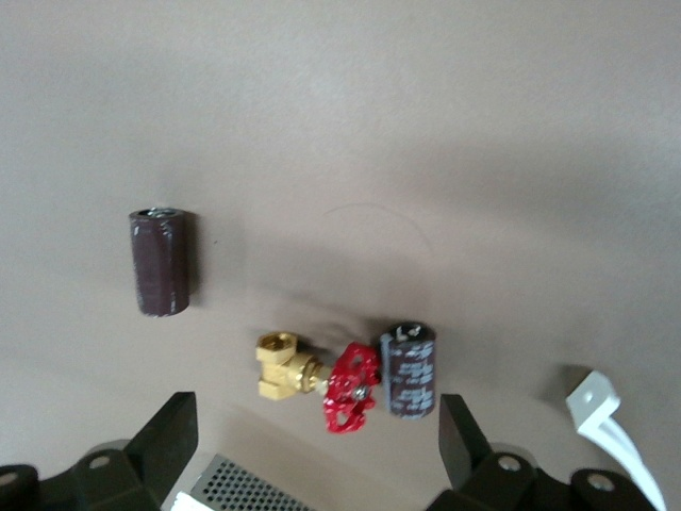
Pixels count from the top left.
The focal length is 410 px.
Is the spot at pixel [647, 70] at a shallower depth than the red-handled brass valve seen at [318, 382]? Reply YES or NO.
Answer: YES
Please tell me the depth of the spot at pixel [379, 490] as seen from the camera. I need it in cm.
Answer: Looks like 28.4 centimetres.
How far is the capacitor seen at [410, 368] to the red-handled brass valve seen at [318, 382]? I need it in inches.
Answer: I'd say 2.2 inches.
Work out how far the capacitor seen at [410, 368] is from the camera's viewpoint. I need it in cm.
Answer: Estimated at 21.9 centimetres.
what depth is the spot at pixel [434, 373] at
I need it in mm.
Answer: The spot at pixel [434, 373] sits about 229 millimetres away.
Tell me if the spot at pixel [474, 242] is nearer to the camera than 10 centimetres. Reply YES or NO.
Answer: NO
